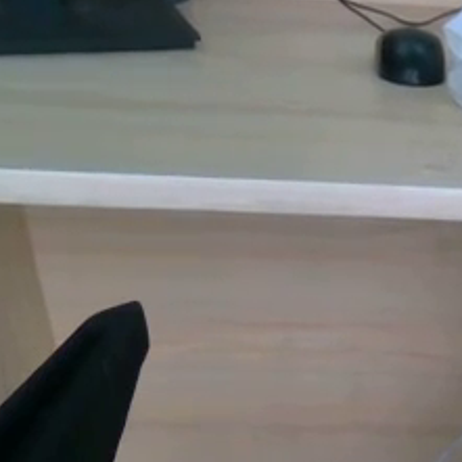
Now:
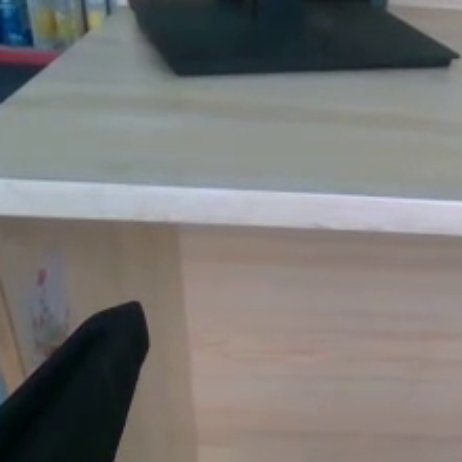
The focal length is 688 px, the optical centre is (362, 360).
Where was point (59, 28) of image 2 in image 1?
out of view
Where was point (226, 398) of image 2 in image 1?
hidden
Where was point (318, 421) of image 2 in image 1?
[194, 409]
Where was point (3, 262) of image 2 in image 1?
out of view
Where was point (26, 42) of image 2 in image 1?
out of view
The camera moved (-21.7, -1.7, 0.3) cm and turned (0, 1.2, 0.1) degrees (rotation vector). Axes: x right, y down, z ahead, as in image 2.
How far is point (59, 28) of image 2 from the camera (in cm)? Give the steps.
Match in image 1: out of view, so can't triangulate
Depth ≈ 162.5 cm
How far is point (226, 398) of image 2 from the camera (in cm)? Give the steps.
Match in image 1: hidden, so can't triangulate
Depth ≈ 102.2 cm
